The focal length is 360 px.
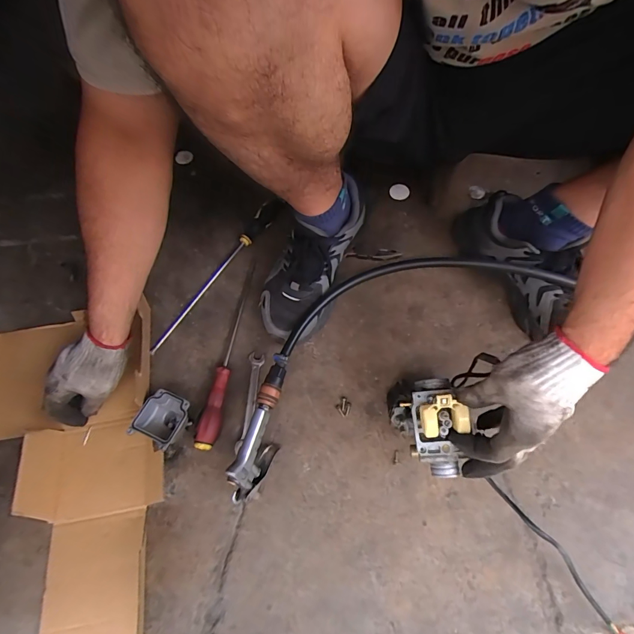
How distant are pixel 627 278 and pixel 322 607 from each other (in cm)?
45.9

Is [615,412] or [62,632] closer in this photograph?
[62,632]

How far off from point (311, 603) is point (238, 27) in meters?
0.530

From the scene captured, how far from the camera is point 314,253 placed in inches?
19.24

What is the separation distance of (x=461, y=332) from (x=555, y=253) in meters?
0.162

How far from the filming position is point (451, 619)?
15.98 inches

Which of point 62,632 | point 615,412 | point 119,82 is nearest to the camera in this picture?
point 119,82

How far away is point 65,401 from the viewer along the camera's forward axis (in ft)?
1.532

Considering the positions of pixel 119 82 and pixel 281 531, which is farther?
pixel 281 531

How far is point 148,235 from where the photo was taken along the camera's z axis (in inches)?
16.68

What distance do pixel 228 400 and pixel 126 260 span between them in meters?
0.232

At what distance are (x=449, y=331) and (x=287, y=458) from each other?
30.4cm

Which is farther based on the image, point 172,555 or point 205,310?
point 205,310

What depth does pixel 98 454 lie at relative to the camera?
1.662 ft

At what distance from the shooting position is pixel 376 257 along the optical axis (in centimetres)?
60.6

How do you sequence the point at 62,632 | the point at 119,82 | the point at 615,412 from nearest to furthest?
the point at 119,82 → the point at 62,632 → the point at 615,412

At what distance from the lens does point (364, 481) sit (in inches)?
18.36

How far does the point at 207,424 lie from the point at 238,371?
0.303ft

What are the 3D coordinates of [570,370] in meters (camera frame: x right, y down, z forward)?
(0.225, 0.048, 0.318)

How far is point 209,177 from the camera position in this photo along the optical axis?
25.09 inches

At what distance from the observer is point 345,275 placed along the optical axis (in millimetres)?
606

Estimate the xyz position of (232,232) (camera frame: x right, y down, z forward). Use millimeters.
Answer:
(-153, -154, 651)

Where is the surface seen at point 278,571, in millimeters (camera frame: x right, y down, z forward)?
(-46, 306, 430)
